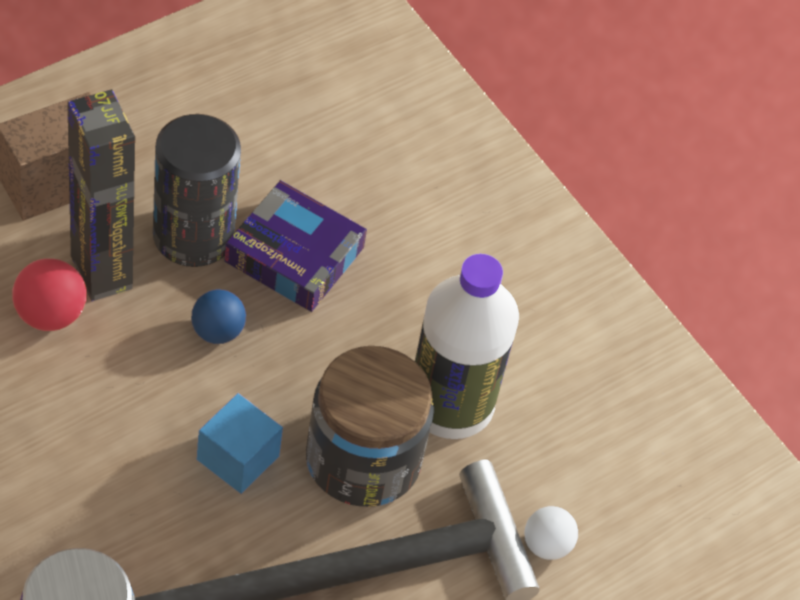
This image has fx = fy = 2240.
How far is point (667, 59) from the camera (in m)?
2.927
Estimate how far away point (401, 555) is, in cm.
165.1
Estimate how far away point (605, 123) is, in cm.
285.4
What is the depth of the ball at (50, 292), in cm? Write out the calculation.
Real size ≈ 5.5 cm
Opposite edges: (23, 320), (74, 269)
Size in pixels = sqrt((74 - 23)^2 + (320 - 269)^2) = 72 px
Depth = focal length * real size / size in pixels = 2240 * 5.5 / 72 = 171.1 cm
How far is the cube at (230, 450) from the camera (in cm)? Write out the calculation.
Real size ≈ 6.1 cm
Opposite edges: (211, 470), (266, 415)
Size in pixels = sqrt((266 - 211)^2 + (470 - 415)^2) = 78 px
Depth = focal length * real size / size in pixels = 2240 * 6.1 / 78 = 175.2 cm
